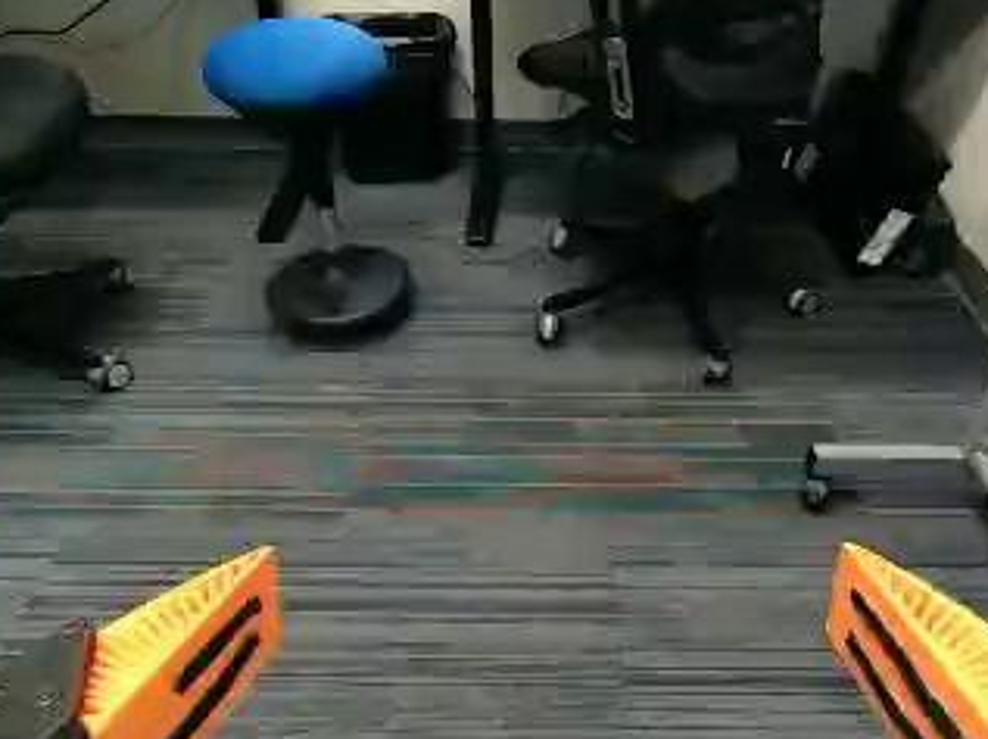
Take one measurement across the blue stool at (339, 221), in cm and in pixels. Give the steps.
True size ≈ 59.8 cm
Endpoints: (281, 21), (372, 332)
Size in pixels = √((372 − 281)² + (332 − 21)²) = 324 px
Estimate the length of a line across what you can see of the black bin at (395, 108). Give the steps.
True size ≈ 45.6 cm
Endpoints: (395, 14), (395, 182)
Size in pixels = 182 − 14 = 168 px
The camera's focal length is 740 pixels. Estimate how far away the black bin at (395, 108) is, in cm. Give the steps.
Distance = focal length × true size ÷ size in pixels = 740 × 45.6 ÷ 168 = 200.9 cm
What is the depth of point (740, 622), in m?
1.11
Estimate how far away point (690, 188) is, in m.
1.48
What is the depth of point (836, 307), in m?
1.75
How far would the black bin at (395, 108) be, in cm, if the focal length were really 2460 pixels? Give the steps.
Distance = focal length × true size ÷ size in pixels = 2460 × 45.6 ÷ 168 = 667.7 cm
